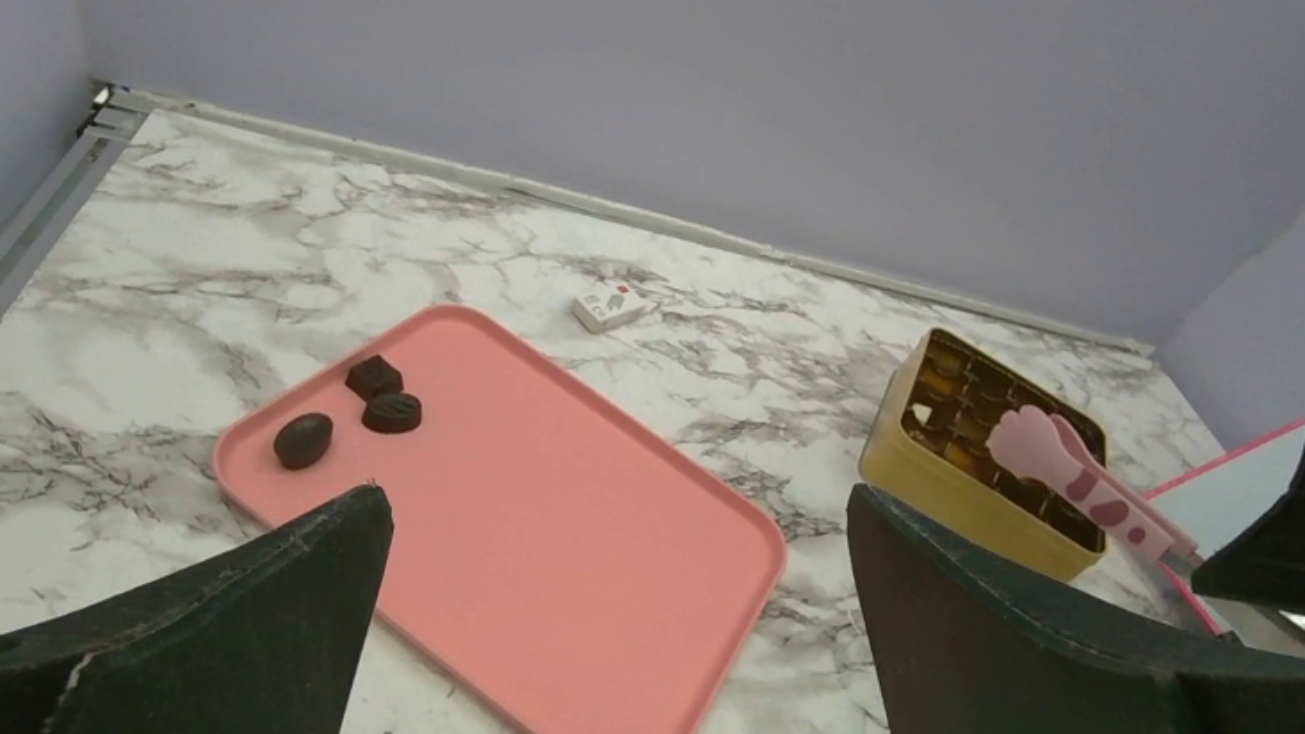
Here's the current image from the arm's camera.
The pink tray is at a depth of 46.7 centimetres.
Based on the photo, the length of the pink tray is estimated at 31.0 centimetres.
